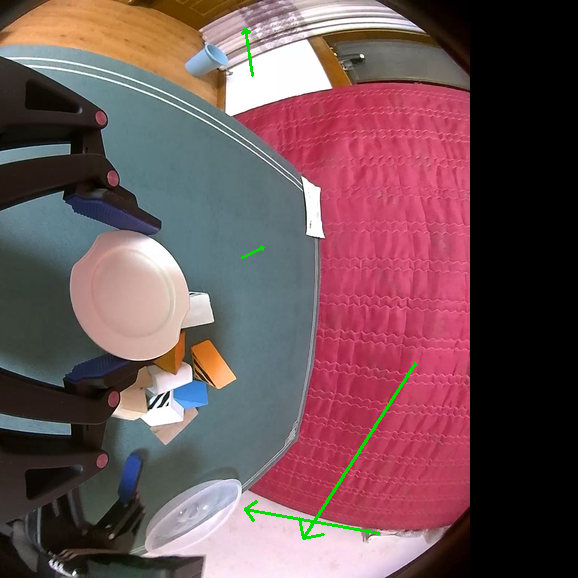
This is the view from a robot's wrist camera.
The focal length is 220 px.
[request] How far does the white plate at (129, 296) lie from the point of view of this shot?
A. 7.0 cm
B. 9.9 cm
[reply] B.
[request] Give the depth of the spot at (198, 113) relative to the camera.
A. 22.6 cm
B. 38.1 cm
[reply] A.
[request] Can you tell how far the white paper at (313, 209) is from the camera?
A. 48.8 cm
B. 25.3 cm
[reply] A.
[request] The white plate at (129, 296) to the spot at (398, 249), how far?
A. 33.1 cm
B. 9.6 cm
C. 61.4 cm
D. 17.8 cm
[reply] C.
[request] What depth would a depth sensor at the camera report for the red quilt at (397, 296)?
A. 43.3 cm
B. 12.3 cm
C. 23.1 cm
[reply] A.
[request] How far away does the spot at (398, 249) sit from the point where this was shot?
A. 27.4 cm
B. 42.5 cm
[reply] B.
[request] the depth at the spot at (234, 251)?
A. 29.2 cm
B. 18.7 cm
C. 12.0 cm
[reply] A.
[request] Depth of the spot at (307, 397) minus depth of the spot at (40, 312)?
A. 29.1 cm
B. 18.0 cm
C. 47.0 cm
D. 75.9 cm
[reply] C.
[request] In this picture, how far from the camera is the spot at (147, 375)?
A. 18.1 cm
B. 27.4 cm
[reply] A.
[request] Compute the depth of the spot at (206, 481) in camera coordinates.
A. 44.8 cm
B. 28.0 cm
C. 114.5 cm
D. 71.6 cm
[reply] B.
